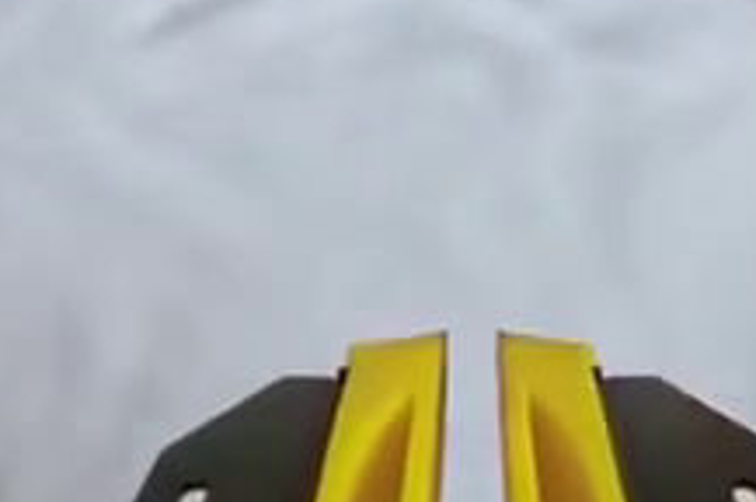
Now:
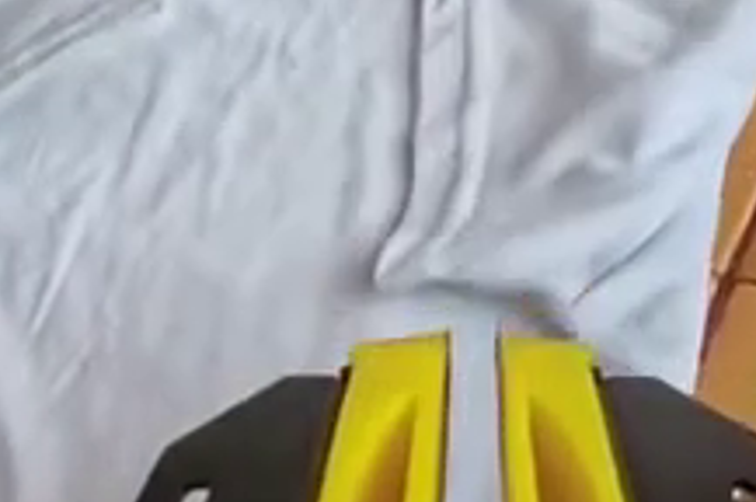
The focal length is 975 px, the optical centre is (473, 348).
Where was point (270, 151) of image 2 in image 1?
hidden
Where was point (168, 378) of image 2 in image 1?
out of view
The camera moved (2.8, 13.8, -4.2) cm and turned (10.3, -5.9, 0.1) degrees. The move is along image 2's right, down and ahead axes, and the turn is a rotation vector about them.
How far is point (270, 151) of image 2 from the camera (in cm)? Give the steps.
Match in image 1: hidden, so can't triangulate
Depth ≈ 30.9 cm
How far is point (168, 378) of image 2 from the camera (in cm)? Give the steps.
Match in image 1: out of view, so can't triangulate
Depth ≈ 26.8 cm
